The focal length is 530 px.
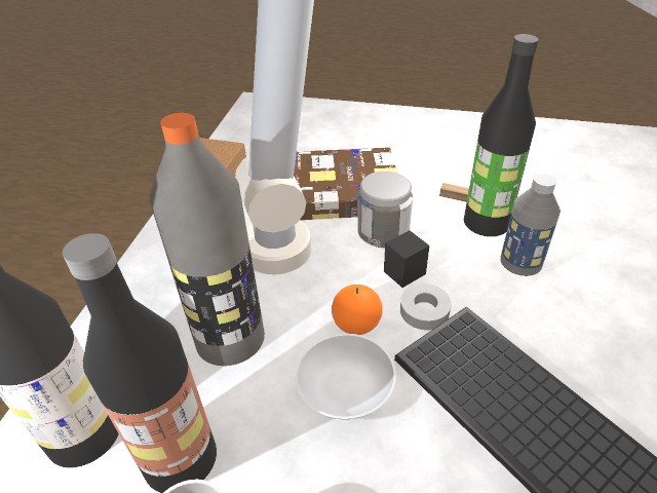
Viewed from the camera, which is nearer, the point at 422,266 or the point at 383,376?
the point at 383,376

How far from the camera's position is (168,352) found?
0.442 metres

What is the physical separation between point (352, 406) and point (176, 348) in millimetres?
243

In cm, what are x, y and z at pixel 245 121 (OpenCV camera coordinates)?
(-17.3, -26.3, 113.0)

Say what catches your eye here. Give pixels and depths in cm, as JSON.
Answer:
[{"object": "bottle", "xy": [503, 146], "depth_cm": 72.3}, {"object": "block", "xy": [454, 192], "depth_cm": 89.9}]

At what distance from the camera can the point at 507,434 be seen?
1.838 ft

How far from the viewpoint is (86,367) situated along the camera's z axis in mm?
434

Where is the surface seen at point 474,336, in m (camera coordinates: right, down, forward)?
(0.186, 0.114, 0.662)

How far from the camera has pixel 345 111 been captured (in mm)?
1156

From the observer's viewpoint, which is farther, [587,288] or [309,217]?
[309,217]

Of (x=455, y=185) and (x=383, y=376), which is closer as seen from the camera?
(x=383, y=376)

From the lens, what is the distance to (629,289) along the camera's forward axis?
2.413 feet

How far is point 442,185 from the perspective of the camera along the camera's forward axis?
0.913 meters

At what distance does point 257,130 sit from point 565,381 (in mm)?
487

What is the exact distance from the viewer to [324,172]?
91.9cm

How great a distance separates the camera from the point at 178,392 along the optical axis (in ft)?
1.523

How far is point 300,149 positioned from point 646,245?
0.635m

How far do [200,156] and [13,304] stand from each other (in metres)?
0.197
